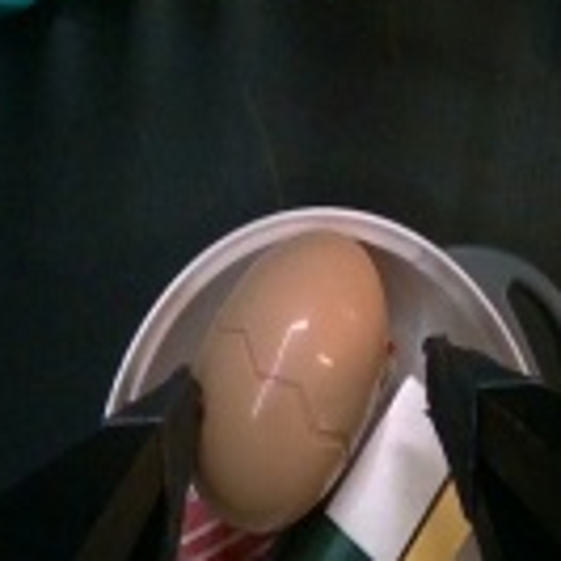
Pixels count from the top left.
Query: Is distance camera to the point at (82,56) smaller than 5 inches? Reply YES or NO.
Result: NO.
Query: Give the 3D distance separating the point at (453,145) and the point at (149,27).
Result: Around 4 inches.
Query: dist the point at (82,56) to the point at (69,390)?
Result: Around 3 inches.
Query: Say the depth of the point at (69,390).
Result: Around 8 inches.
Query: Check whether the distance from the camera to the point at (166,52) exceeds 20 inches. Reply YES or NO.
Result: NO.
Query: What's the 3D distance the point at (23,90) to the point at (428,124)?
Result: Around 5 inches.
